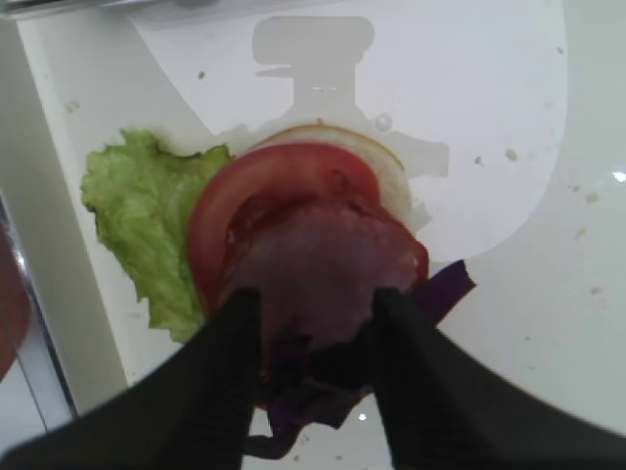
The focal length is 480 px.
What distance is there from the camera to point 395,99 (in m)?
0.163

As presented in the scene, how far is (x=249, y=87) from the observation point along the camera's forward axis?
16.3cm

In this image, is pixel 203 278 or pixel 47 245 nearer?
pixel 203 278

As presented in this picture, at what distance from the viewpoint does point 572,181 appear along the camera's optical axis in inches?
6.71

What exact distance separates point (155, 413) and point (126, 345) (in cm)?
14.4

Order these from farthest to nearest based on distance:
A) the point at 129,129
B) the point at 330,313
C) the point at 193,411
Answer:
the point at 129,129 → the point at 330,313 → the point at 193,411

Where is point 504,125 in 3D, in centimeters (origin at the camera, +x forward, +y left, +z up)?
(16.5, -6.5, 3.0)

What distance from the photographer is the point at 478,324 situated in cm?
19.0

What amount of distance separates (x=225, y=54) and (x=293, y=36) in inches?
0.92

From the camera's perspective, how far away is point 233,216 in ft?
0.464

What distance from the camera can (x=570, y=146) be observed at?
167 millimetres

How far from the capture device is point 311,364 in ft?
0.473

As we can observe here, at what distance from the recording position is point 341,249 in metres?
0.137

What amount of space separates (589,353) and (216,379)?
0.568 ft

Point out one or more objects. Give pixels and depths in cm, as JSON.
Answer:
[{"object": "meat patty", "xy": [334, 258], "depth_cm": 13.7}, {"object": "tomato slice", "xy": [235, 196], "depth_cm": 14.0}]

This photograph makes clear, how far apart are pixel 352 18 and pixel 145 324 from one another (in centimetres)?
14.0

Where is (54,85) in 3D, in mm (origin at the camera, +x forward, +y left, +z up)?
(164, 88, 43)

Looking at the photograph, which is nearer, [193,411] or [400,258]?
[193,411]
